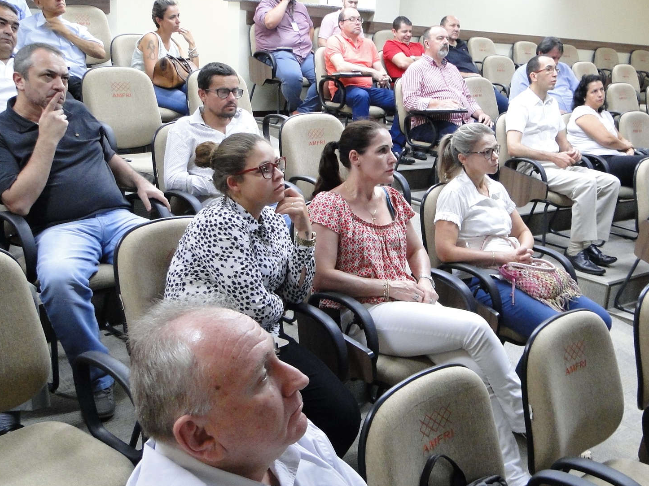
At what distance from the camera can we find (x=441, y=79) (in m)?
4.73

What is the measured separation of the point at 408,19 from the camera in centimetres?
596

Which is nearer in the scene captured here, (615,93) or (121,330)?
(121,330)

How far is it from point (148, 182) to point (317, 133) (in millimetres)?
1022

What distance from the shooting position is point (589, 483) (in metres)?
1.42

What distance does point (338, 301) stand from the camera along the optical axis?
218cm

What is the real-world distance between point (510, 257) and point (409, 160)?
2.28 m

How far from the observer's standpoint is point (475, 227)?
108 inches

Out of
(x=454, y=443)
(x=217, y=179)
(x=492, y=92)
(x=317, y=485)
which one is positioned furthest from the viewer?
(x=492, y=92)

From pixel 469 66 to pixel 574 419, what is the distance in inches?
199

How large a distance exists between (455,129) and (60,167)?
9.92 feet

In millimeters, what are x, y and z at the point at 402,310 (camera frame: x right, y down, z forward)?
(254, 221, 2152)

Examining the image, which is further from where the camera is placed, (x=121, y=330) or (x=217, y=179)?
(x=121, y=330)

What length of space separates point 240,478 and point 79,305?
138cm

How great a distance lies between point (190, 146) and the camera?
9.87 ft

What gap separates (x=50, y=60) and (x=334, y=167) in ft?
3.56

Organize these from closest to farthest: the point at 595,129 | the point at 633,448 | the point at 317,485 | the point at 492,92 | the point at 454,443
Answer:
the point at 317,485 < the point at 454,443 < the point at 633,448 < the point at 595,129 < the point at 492,92

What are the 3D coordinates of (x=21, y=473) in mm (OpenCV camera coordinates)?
(-646, 494, 1480)

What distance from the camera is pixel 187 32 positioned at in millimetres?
4608

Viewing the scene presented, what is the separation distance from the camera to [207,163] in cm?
232

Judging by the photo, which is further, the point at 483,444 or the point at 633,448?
the point at 633,448

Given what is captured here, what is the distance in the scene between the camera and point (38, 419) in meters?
2.17

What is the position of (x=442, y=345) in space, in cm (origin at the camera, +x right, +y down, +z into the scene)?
(38, 33, 212)
